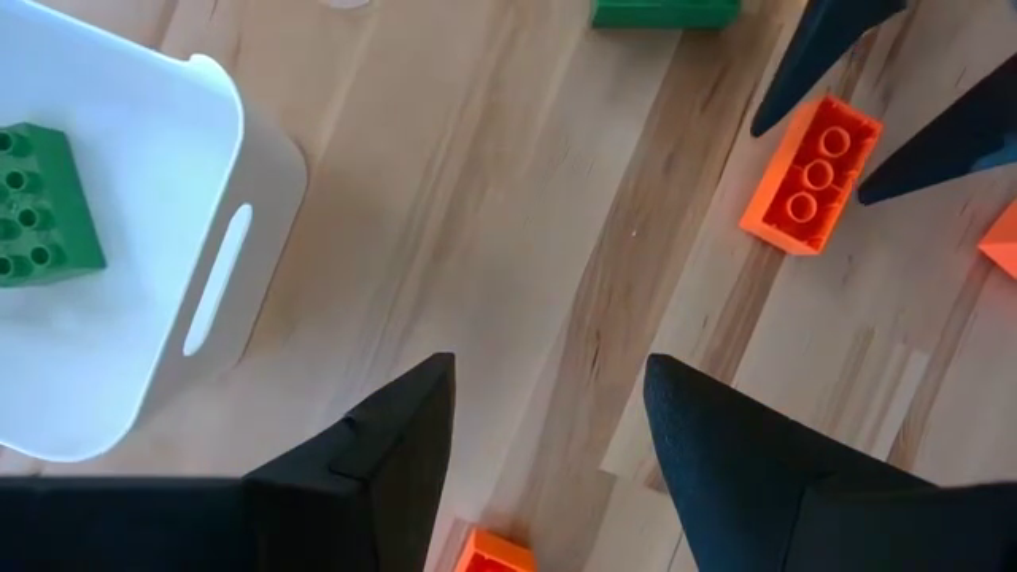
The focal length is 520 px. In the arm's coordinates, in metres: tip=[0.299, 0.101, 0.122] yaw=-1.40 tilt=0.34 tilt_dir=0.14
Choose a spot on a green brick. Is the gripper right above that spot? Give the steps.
Green brick: at (48, 208)
Where the gripper would land: (531, 329)
Error right in the picture ≈ -0.209 m
Error up in the picture ≈ 0.053 m
Picture right, in the arm's axes = (cos(yaw), sin(yaw)) = (cos(-1.40), sin(-1.40)) = (0.170, -0.985)
Picture up, in the arm's axes = (-sin(yaw), cos(yaw)) = (0.985, 0.170)
Move = error right · picture right + error up · picture up = -0.209 · (0.170, -0.985) + 0.053 · (0.985, 0.170) = (0.017, 0.215) m
Goal = tip + move = (0.299, 0.101) + (0.017, 0.215) = (0.316, 0.316) m
Distance to move = √(0.017² + 0.215²) = 0.216 m
Lined up (within 0.02 m)? 0.216 ≥ 0.02, so no
